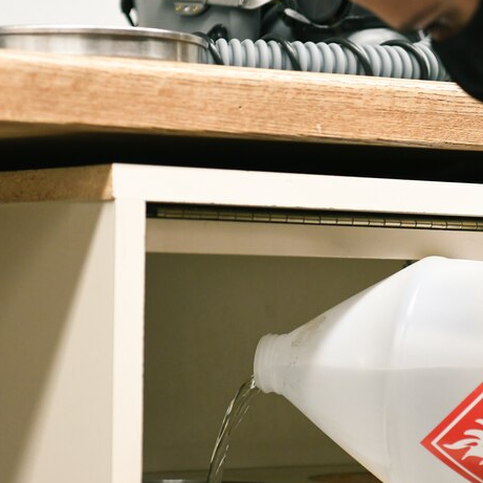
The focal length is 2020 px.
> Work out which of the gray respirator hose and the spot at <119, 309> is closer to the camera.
the spot at <119, 309>
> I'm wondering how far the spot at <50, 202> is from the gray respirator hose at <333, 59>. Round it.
roughly 0.3 m
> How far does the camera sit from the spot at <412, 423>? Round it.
roughly 1.4 m
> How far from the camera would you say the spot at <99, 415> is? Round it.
roughly 1.3 m
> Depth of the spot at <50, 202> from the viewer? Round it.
roughly 1.4 m
